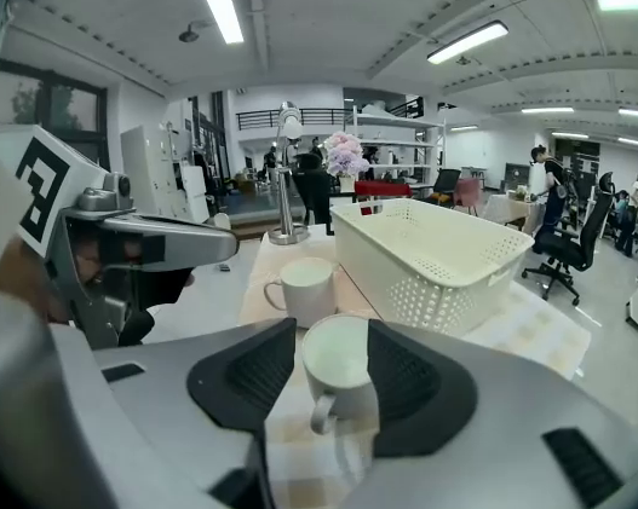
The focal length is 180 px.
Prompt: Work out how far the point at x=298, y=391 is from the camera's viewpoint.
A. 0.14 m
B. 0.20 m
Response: B

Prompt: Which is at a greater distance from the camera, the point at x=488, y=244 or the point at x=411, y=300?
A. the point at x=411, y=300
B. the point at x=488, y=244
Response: B

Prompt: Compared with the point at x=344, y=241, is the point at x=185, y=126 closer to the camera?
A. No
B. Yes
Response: A

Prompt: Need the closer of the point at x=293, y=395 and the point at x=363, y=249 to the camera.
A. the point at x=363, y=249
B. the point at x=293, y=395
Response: B

